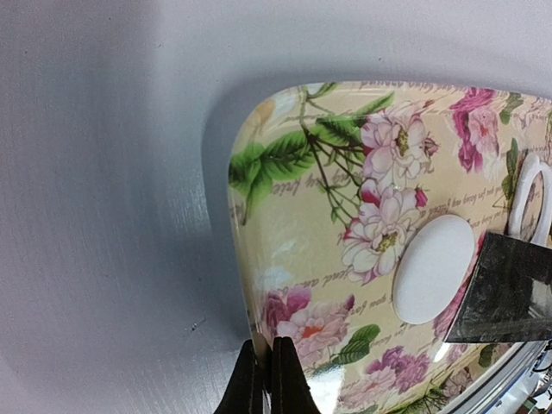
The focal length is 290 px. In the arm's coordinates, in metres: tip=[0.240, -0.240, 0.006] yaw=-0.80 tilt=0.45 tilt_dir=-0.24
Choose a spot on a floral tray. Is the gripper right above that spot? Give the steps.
Floral tray: pixel (343, 167)
Spot straight below the gripper: (269, 350)
Error right in the image ~ 0.027 m
Error up in the image ~ 0.061 m
Image right, in the arm's axes = (cos(yaw), sin(yaw)) = (cos(-0.80), sin(-0.80)) = (0.697, -0.717)
Image up, in the arm's axes = (-sin(yaw), cos(yaw)) = (0.717, 0.697)
Move = error right * image right + error up * image up = 0.027 * (0.697, -0.717) + 0.061 * (0.717, 0.697) = (0.063, 0.023) m
Goal = tip + move = (0.240, -0.240) + (0.063, 0.023) = (0.303, -0.217) m
Length of the move = sqrt(0.063**2 + 0.023**2) = 0.067 m
Lined up (within 0.02 m)? 0.067 >= 0.02, so no
